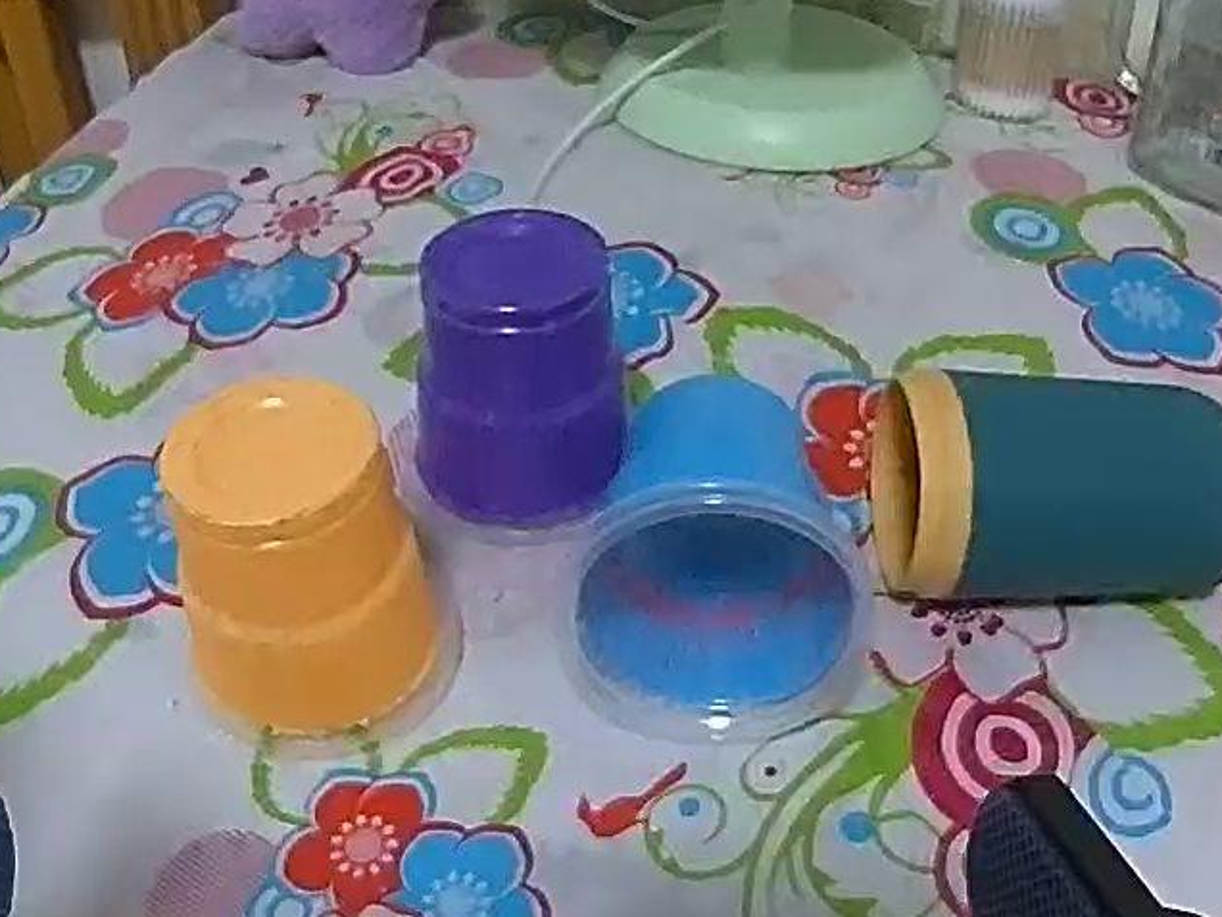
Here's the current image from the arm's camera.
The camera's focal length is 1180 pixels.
Q1. To list the orange cup at <298, 562> ahead of the teal canister when naming things across the image from one edge to the other, which edge, right or left, do you begin at?
A1. left

Q2. Treated as a south-up map, would the orange cup at <298, 562> lie to the north of the purple cup at <521, 379>?
A2. yes

Q3. After rotating the picture a whole turn, is the orange cup at <298, 562> on the right or left of the teal canister?
A3. left

Q4. Suppose the purple cup at <521, 379> stays put and the blue cup at <725, 596> gets nudged toward it. Seen from the camera, does the blue cup at <725, 596> slide right or left?
A4. left

Q5. Suppose the blue cup at <725, 596> and the purple cup at <521, 379> trade spots. Would the blue cup at <725, 596> then be the one farther right in the image?
A5. no

